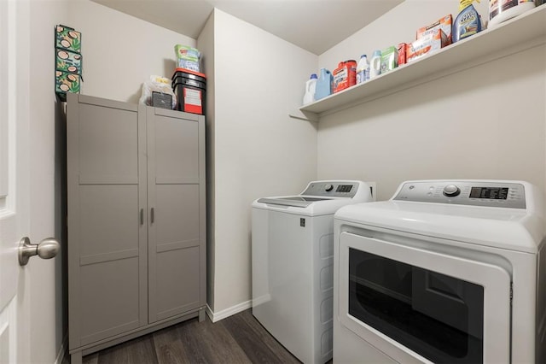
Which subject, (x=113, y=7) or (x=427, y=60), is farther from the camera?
(x=113, y=7)

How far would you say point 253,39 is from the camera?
2018mm

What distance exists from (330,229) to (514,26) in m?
1.35

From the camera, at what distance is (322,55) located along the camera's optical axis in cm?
244

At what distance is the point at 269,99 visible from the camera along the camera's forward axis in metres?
2.11

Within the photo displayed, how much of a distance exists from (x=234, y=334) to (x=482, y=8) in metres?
2.64

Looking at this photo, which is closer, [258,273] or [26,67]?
[26,67]

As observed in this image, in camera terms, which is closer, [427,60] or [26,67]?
[26,67]

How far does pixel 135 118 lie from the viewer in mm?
1535

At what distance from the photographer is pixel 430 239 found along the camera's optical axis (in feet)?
2.67

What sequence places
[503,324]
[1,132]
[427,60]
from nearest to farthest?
[1,132] < [503,324] < [427,60]

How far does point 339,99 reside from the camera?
201cm

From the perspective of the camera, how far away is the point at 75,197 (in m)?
1.35

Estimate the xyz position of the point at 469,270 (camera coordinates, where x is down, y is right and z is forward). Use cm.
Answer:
(29, 64, 73)

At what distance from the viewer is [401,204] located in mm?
1171

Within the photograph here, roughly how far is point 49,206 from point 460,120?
2465 millimetres

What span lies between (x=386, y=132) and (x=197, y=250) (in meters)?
1.78

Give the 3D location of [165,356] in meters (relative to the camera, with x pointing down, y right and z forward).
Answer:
(1.10, -0.68, 1.43)

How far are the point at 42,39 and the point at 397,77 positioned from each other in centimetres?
206

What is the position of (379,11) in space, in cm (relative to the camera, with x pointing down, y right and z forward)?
(-139, 86, 184)

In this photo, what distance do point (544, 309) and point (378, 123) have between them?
1443 millimetres

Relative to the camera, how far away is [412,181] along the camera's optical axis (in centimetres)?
137

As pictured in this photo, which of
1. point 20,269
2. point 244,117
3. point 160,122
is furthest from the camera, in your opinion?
point 244,117
